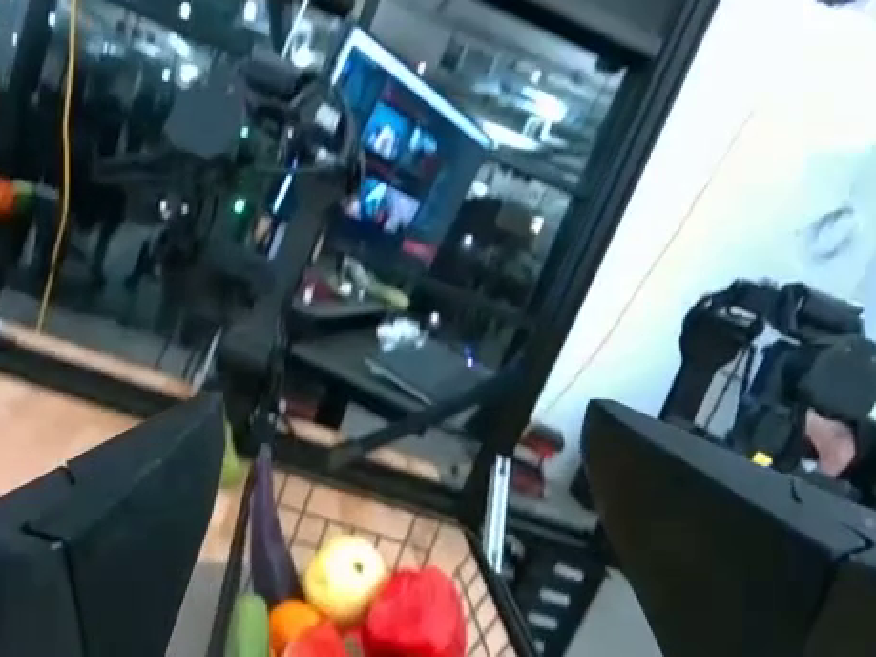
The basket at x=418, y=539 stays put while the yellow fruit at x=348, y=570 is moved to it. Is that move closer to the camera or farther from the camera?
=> farther
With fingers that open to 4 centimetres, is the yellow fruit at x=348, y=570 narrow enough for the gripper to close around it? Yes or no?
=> no
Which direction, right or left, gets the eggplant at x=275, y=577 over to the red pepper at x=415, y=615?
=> right
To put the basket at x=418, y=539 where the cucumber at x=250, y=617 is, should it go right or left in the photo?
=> left
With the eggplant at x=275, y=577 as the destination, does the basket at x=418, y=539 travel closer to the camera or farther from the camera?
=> closer
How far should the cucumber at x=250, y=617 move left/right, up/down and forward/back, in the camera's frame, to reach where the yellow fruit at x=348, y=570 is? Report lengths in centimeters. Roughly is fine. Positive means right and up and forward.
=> (7, 0, 8)
